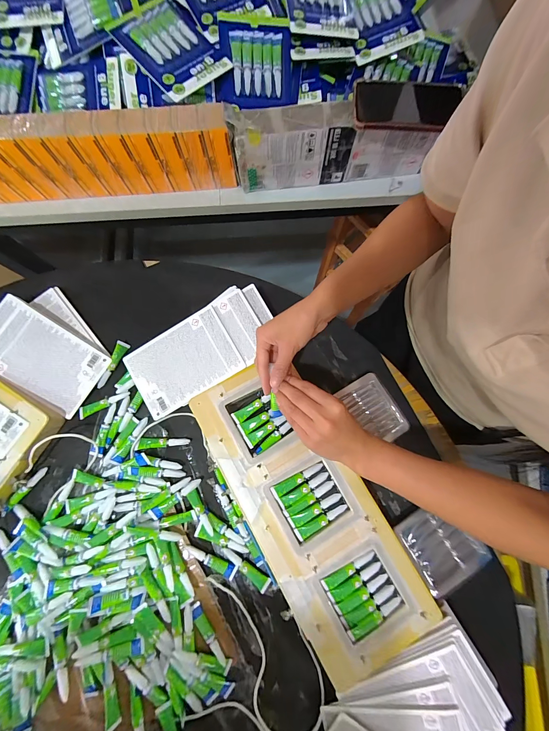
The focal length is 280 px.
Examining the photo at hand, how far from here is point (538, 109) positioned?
16.5 centimetres

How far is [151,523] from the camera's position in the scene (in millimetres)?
409

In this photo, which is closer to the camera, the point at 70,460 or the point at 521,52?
the point at 521,52

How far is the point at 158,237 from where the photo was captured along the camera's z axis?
1140mm

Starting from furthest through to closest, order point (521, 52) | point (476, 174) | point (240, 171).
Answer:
1. point (240, 171)
2. point (476, 174)
3. point (521, 52)

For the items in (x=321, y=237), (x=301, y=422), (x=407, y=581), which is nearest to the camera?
(x=301, y=422)

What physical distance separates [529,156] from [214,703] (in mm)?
664

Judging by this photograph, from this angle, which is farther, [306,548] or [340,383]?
[340,383]

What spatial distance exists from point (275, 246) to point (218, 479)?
1.179 m

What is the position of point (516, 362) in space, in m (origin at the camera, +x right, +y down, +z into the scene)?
(0.215, -0.003, 0.251)

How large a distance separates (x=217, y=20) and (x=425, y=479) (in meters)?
0.729

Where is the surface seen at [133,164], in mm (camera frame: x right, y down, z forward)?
(-232, -331, 467)

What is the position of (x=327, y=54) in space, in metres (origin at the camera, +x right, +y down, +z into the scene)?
(0.089, -0.523, 0.477)

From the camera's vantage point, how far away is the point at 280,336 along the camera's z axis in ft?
1.186

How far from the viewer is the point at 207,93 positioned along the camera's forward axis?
45.4cm

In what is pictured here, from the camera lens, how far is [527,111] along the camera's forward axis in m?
0.169

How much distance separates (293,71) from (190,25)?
16.9cm

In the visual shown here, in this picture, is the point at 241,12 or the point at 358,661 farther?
the point at 241,12

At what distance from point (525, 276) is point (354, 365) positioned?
268mm

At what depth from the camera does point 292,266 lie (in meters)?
1.318

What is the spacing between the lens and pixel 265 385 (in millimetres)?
382

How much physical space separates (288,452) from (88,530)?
0.313 meters

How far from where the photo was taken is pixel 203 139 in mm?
430
